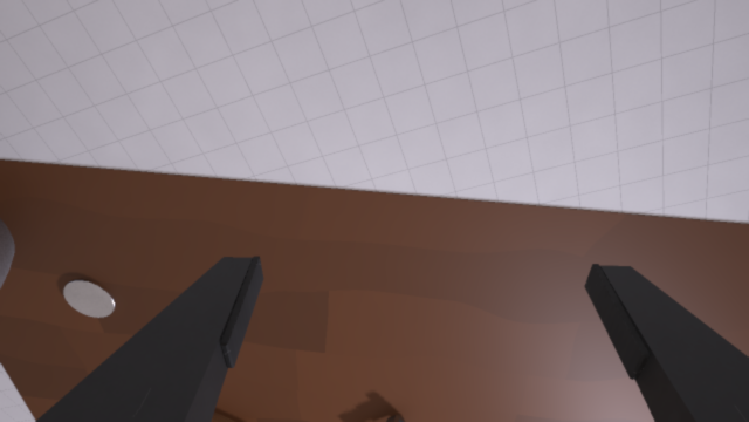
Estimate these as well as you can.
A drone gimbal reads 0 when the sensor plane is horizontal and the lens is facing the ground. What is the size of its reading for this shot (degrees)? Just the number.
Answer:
34
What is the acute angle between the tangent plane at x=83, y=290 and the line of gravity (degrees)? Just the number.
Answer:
90
